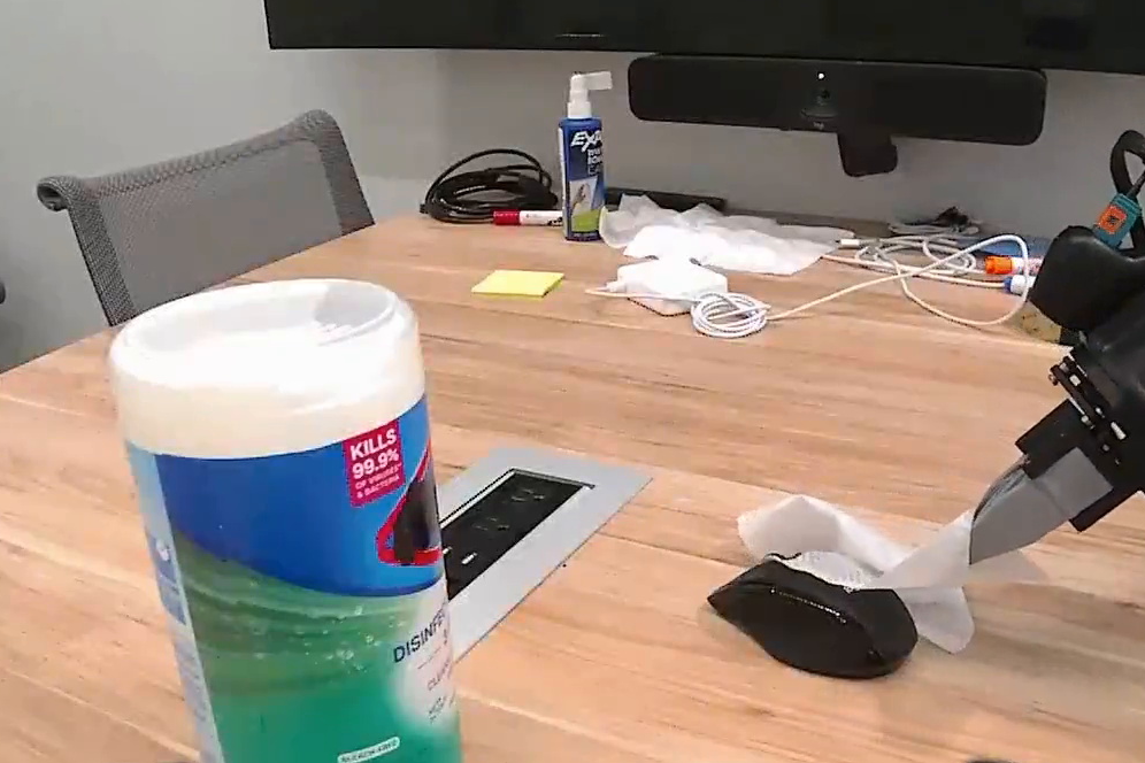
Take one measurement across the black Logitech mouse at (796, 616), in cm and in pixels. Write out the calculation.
Real size ≈ 10.3 cm
Edge pixels: (710, 593), (913, 648)
Size in the image = √((913 − 710)² + (648 − 593)²) = 210 px
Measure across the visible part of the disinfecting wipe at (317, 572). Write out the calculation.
Real size ≈ 9.8 cm
Edge pixels: (163, 598), (441, 552)
Size in the image = √((441 − 163)² + (598 − 552)²) = 282 px
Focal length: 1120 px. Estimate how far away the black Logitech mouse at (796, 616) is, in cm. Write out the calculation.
Distance = focal length × real size ÷ size in the image = 1120 × 10.3 ÷ 210 = 54.9 cm
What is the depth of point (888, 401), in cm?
85.4
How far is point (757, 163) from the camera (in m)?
1.417
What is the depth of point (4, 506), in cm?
73.7
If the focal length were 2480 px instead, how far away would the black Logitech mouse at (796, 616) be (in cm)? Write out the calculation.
Distance = focal length × real size ÷ size in the image = 2480 × 10.3 ÷ 210 = 121.6 cm
